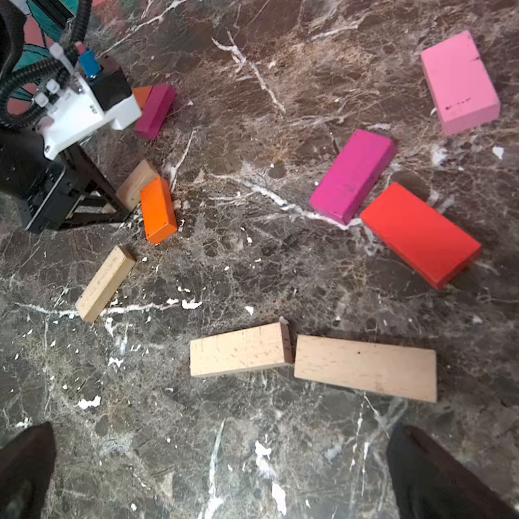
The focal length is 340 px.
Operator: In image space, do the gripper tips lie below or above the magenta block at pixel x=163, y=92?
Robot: below
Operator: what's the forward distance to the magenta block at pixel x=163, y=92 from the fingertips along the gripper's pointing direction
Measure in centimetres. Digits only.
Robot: 37.1
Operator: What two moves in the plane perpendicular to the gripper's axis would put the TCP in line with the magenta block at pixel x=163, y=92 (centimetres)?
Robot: left 6.8 / up 5.9
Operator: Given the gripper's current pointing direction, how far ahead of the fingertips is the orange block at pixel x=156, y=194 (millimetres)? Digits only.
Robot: 269
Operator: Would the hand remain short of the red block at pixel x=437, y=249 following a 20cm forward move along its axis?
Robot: no
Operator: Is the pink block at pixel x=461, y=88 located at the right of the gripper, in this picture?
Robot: yes
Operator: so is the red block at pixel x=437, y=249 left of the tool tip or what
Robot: no
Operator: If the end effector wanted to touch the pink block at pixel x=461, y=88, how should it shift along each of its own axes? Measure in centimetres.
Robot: right 15.2 / up 7.5 / forward 17.3
